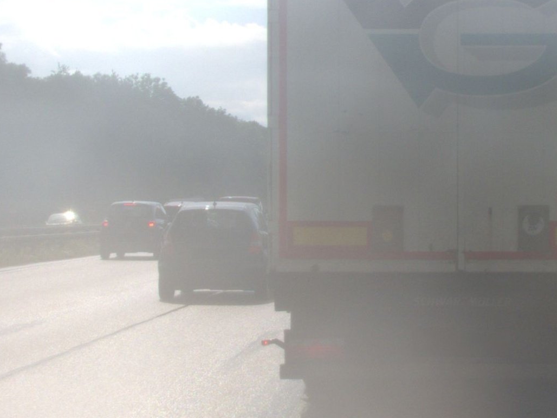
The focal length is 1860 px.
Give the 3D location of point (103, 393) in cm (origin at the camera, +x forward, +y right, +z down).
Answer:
(1453, -136, 143)

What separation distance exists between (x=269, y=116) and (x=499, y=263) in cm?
175

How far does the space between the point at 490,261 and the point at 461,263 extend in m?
0.20

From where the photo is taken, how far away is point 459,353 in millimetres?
12209

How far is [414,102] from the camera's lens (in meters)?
12.0

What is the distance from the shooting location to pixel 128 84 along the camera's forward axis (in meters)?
11.9

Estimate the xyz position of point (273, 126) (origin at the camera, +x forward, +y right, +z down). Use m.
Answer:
(12.01, -0.03, -0.53)

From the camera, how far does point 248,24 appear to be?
39.1ft

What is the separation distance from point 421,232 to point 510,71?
3.93 ft

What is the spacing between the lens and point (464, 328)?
14945 mm

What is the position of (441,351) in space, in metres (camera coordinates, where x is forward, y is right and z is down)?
(12.24, 1.08, 0.93)

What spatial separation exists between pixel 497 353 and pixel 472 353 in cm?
17

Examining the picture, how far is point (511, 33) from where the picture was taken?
39.1ft

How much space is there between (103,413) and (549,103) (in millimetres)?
3989

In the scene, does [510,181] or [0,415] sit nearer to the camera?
[510,181]

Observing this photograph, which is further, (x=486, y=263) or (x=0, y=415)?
(x=0, y=415)

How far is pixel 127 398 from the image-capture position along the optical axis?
1403 centimetres

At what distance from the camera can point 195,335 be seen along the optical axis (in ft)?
38.9

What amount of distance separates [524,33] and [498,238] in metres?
1.34

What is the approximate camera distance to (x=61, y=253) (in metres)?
50.2
